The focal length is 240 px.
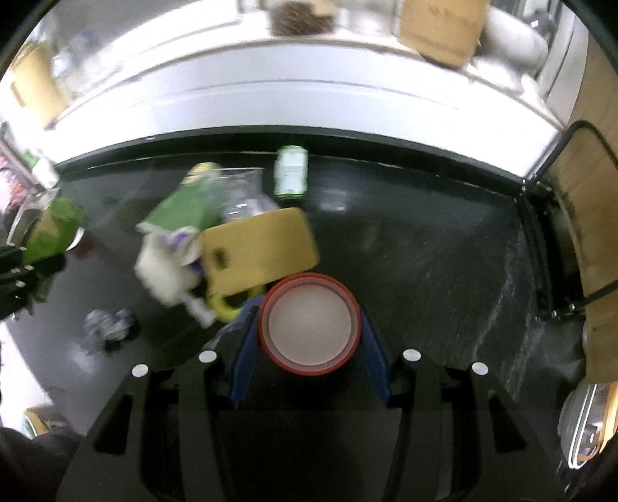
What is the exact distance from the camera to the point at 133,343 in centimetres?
21.2

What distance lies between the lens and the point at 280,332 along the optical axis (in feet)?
0.356

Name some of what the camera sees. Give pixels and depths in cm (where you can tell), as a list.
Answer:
- grey crumpled wad (108, 324)
- wire rack (541, 239)
- green can (291, 178): 27.8 cm
- small wooden board (259, 247): 21.3 cm
- round red-rimmed cup (309, 324): 11.0 cm

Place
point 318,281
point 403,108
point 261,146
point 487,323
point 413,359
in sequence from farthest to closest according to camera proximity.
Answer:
point 261,146, point 403,108, point 487,323, point 318,281, point 413,359

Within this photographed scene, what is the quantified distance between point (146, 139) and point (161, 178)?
97mm

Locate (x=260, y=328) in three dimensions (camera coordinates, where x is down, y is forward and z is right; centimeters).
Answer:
(3.6, 10.6, -2.4)

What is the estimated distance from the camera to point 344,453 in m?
0.168

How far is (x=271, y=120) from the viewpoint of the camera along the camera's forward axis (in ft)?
0.967

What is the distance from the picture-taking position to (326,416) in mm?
187

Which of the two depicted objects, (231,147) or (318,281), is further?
(231,147)

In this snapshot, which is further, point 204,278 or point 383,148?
point 383,148

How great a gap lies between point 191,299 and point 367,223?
0.216 meters

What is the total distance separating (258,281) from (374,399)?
16.0 cm

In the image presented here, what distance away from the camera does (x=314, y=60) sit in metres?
0.205

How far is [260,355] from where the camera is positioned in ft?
0.705

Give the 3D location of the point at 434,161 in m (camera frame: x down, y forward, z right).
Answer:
(-0.132, 0.292, 0.180)

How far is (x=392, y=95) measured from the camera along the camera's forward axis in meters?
0.231

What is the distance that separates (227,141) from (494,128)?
395 millimetres
